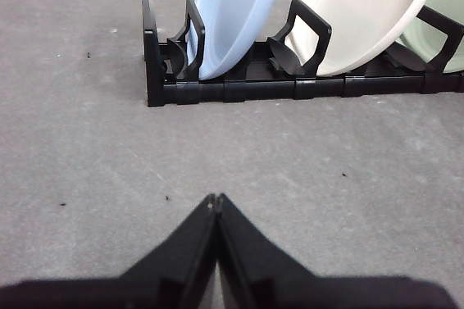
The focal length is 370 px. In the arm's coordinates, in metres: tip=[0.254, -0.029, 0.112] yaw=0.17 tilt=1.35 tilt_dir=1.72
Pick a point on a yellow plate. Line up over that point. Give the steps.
Yellow plate: at (366, 2)
Where the gripper would land: below the picture
Gap right in the picture ≈ 0.169 m
Gap up in the picture ≈ 0.329 m
Picture right, in the arm's axes = (cos(yaw), sin(yaw)) = (cos(0.17), sin(0.17)) = (0.986, 0.169)
Picture up, in the arm's axes = (-sin(yaw), cos(yaw)) = (-0.169, 0.986)
Move = gap right × picture right + gap up × picture up = 0.169 × (0.986, 0.169) + 0.329 × (-0.169, 0.986) = (0.111, 0.353) m
New position = tip + move = (0.254, -0.029) + (0.111, 0.353) = (0.365, 0.324) m
Distance to move = √(0.111² + 0.353²) = 0.370 m
Lined up before the move (within 0.02 m)? 0.370 ≥ 0.02, so no
